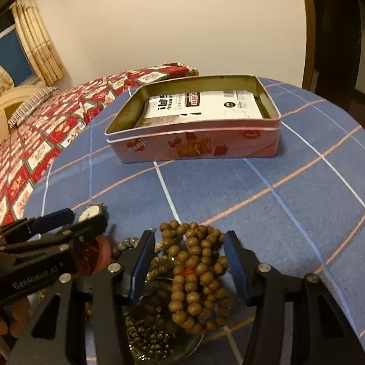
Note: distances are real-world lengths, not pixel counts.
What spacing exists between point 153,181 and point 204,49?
1425 mm

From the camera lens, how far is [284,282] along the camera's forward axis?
0.193 feet

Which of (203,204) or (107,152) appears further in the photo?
(107,152)

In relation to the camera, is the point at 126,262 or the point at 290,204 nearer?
the point at 126,262

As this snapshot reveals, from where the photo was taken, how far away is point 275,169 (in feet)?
0.53

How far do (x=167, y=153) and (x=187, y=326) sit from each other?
16.6 centimetres

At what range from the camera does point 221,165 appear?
179 mm

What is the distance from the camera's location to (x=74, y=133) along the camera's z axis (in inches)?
13.07

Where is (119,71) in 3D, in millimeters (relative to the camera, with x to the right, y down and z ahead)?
(-747, -1319, 1637)

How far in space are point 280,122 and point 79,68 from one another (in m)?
2.58

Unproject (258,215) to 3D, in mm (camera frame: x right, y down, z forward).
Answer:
(65, 28, 136)

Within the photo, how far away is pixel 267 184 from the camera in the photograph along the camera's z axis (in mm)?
152

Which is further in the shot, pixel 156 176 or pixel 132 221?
pixel 156 176

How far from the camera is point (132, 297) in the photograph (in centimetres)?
5.9

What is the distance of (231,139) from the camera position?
6.44 inches

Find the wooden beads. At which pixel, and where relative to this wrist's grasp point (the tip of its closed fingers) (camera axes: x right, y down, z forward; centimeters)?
[192, 269], offset (0.2, 1.2, -2.9)

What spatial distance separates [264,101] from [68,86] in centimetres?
244.1

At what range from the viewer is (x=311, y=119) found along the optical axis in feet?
0.64
